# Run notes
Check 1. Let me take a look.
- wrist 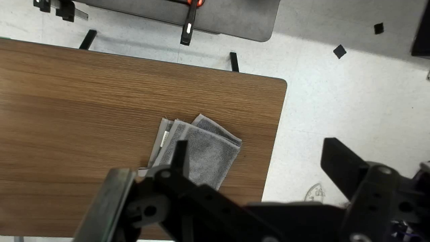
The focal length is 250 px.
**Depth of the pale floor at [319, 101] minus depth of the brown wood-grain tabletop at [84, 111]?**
79.4 centimetres farther.

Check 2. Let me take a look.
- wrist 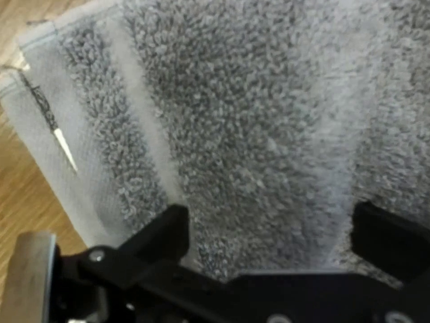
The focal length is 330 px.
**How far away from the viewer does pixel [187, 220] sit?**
Pixel [187, 220] sits about 13.5 centimetres away.

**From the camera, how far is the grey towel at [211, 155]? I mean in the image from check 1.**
Roughly 58.8 centimetres.

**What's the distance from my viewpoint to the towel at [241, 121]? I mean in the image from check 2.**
That's 14.0 centimetres.

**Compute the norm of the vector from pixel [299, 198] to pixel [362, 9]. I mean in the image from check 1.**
Around 106.9 centimetres.

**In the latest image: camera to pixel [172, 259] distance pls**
About 9.7 centimetres from the camera.

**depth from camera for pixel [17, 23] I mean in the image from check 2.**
Its depth is about 13.2 centimetres.

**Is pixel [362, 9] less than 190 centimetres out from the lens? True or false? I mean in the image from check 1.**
True.

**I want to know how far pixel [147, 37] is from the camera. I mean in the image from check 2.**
About 13.4 centimetres.

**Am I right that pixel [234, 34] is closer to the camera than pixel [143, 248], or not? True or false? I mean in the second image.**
False.

